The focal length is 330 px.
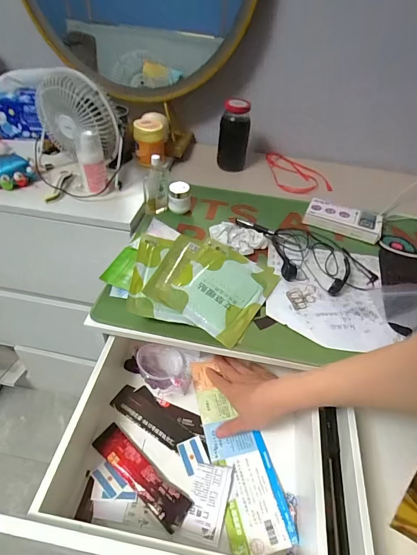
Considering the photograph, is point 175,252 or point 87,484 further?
point 175,252

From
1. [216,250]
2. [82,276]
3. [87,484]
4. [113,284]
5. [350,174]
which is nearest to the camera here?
[87,484]

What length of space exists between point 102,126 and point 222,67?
0.26m

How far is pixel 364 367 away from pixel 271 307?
0.583 feet

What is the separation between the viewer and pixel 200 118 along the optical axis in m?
0.84

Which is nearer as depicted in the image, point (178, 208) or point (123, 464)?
point (123, 464)

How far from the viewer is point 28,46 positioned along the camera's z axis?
2.788 ft

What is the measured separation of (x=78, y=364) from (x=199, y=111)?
29.67 inches

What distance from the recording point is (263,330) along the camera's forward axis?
1.482 ft

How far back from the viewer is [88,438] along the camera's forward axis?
0.45 m

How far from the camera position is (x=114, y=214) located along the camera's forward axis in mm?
586

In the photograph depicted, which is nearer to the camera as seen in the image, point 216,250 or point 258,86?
point 216,250

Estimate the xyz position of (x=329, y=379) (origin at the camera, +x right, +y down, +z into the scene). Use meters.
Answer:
(0.124, 0.104, 0.339)

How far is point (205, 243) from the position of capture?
1.791 feet

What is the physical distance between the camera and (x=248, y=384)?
44.3 cm

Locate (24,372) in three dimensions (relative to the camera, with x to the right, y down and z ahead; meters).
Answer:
(-0.618, 0.318, 1.116)

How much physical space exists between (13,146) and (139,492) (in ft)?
2.56

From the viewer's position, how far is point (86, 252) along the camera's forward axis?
0.65m

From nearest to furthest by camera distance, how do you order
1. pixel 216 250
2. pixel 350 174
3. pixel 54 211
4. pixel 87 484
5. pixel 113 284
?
pixel 87 484, pixel 113 284, pixel 216 250, pixel 54 211, pixel 350 174

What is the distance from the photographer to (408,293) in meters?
0.51

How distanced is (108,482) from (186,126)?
32.14 inches

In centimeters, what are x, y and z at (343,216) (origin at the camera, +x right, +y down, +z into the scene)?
(25.6, -11.5, 62.8)

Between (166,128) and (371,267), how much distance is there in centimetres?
52.9
